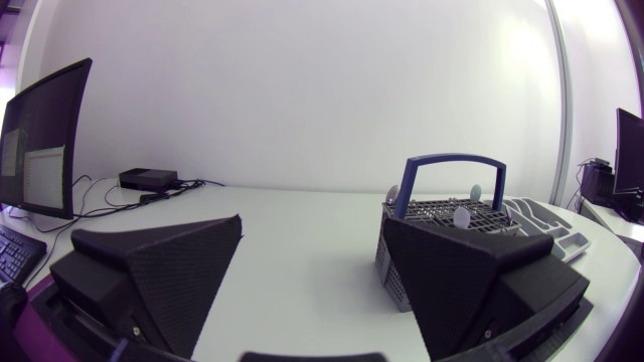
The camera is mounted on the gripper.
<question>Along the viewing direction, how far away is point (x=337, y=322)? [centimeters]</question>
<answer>24.5 cm.</answer>
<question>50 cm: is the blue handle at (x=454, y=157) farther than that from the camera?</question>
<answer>No.</answer>
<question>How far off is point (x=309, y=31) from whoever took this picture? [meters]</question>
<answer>0.688 m.</answer>
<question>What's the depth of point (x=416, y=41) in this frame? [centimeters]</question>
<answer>68.9 cm.</answer>
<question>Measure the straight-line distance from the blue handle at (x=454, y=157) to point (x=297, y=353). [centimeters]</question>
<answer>32.4 cm.</answer>
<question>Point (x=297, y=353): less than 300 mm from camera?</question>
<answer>Yes.</answer>
